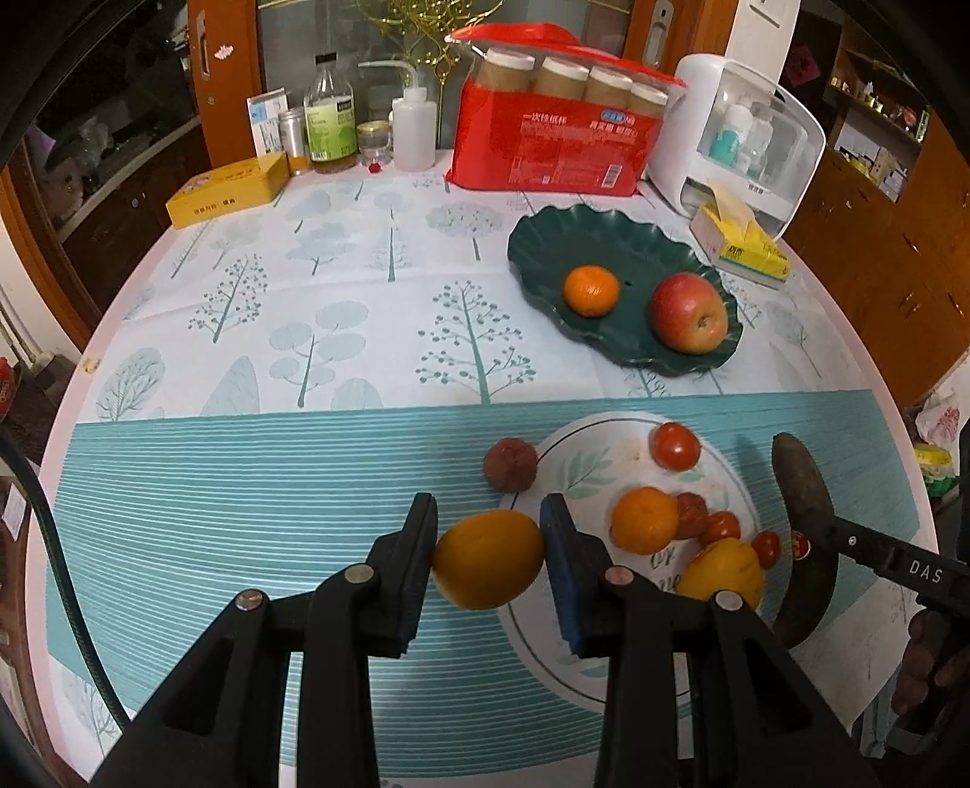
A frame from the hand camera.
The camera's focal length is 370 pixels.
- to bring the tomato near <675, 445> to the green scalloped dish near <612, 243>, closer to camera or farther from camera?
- farther
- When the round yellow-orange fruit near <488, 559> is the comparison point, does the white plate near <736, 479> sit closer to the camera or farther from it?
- farther
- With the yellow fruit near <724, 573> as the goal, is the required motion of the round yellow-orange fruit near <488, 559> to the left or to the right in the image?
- right
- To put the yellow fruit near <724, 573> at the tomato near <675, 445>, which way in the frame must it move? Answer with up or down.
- up
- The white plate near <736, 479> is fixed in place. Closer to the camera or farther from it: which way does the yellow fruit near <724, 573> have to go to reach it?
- farther
